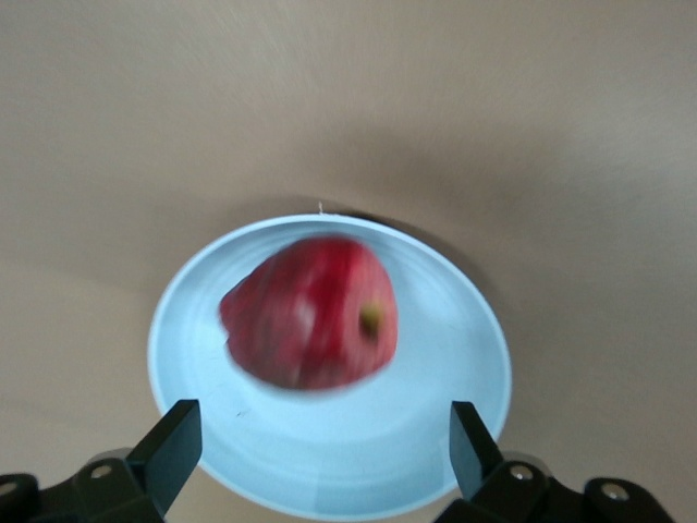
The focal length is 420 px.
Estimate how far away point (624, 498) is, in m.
0.092
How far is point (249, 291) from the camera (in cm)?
17.3
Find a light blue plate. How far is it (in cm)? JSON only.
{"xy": [326, 467], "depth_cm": 27.3}
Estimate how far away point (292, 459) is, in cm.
27.4
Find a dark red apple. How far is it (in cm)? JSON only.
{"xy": [310, 316], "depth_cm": 15.7}
